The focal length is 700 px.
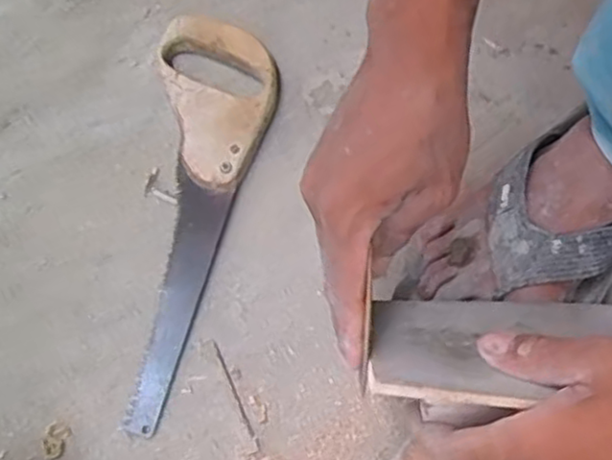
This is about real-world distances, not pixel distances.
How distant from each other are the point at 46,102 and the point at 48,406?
242mm

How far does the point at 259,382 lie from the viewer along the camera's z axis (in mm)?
466

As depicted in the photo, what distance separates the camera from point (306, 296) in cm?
49.0

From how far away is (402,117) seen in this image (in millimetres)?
320

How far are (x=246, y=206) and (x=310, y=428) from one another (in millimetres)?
166

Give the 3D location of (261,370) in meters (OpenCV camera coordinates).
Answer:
(-0.030, 0.093, 0.469)

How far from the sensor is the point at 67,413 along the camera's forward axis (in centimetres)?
45.8

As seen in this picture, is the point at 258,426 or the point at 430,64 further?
the point at 258,426

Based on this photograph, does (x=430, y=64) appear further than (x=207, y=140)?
No

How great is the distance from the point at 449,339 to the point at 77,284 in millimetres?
275

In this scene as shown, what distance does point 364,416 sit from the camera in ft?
1.485

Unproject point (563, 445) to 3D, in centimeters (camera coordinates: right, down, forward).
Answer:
(10.7, 8.9, 28.8)

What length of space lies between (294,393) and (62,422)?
5.88 inches

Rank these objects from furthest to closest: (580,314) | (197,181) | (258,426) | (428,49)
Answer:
(197,181), (258,426), (580,314), (428,49)

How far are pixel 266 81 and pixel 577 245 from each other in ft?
0.899

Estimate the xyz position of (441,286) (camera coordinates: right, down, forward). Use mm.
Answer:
(81, 34, 419)

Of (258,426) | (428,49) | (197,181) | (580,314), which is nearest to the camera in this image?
(428,49)

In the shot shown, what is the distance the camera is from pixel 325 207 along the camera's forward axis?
335mm

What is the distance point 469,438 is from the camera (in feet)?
1.051

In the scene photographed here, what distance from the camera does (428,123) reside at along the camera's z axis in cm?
32.2

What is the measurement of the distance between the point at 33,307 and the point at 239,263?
144 mm

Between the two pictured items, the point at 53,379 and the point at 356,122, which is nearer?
the point at 356,122

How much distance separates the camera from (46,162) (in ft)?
1.777
